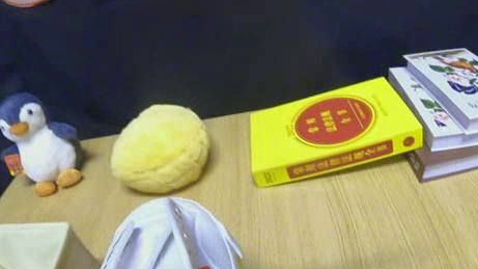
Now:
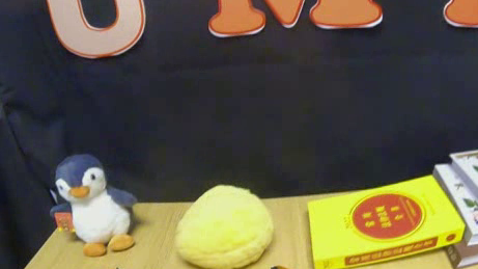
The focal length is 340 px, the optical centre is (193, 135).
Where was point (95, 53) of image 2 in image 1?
[31, 1]
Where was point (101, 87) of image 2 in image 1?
[41, 32]
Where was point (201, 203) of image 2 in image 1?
[134, 122]
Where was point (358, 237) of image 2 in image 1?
[301, 144]
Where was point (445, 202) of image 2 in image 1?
[399, 102]
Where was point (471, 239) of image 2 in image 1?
[434, 143]
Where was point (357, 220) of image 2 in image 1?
[300, 127]
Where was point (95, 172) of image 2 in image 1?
[32, 108]
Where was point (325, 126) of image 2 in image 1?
[262, 39]
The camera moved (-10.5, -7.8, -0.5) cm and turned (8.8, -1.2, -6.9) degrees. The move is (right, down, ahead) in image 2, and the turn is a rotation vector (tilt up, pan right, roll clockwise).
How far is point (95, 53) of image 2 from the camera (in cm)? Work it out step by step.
In image 1: (31, 1)
Lens distortion: too large to triangulate
Depth by eye ≈ 77.2 cm
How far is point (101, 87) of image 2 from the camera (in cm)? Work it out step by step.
In image 1: (41, 32)
Lens distortion: too large to triangulate
Depth by eye ≈ 81.0 cm
